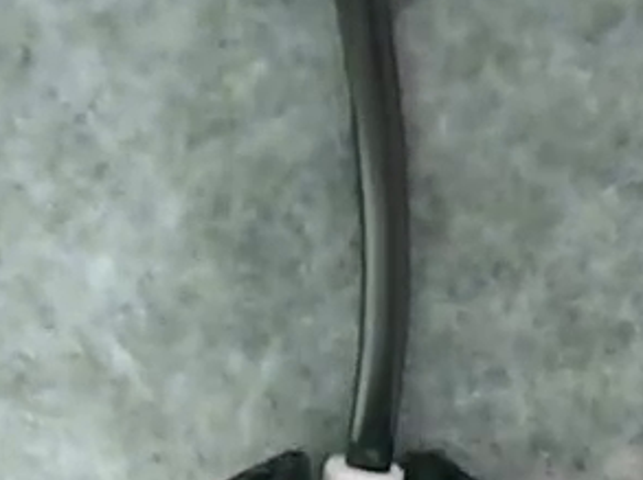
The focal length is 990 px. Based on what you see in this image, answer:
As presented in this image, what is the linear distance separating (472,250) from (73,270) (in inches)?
1.82

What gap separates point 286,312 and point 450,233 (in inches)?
0.84

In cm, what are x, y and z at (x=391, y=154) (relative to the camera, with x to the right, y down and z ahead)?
(0.7, -0.9, 10.5)

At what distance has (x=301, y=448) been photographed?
119 mm

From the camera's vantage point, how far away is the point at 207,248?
114 millimetres

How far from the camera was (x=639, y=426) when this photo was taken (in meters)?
0.113

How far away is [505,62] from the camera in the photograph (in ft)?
0.345

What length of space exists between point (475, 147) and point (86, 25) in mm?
43

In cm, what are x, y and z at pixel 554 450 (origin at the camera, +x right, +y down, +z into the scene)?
(2.8, 2.5, 11.6)

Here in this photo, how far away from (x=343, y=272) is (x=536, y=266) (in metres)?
0.022

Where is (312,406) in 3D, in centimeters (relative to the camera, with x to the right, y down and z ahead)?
(-0.1, 2.0, 11.8)

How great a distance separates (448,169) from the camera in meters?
0.109

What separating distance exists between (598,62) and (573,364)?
0.112 feet

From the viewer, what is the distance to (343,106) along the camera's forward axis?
0.355 ft

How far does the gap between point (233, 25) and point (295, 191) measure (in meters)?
0.019

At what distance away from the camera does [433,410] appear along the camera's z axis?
0.116m

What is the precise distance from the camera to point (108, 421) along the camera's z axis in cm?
12.2

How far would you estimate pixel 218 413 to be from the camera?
12.0 centimetres
